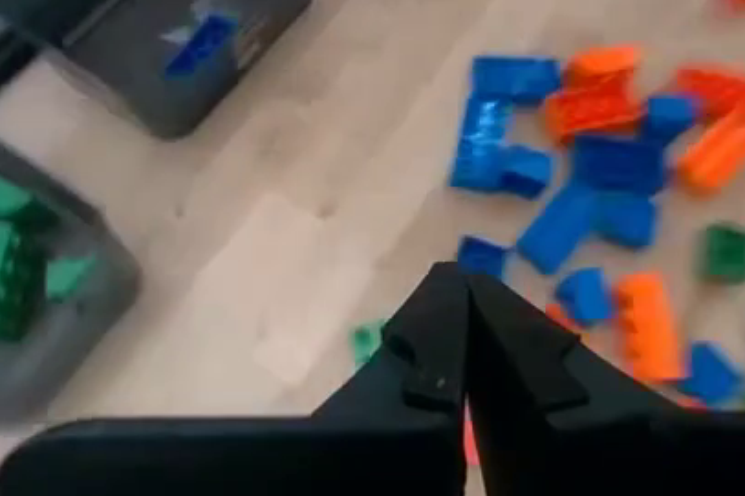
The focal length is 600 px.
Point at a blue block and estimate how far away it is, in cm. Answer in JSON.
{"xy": [551, 238], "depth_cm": 38.8}
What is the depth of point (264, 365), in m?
0.364
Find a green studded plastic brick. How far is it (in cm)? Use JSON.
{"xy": [731, 266], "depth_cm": 39.4}
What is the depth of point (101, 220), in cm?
31.4
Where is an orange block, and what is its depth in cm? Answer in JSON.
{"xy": [641, 297], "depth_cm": 36.4}
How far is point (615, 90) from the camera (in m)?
0.432
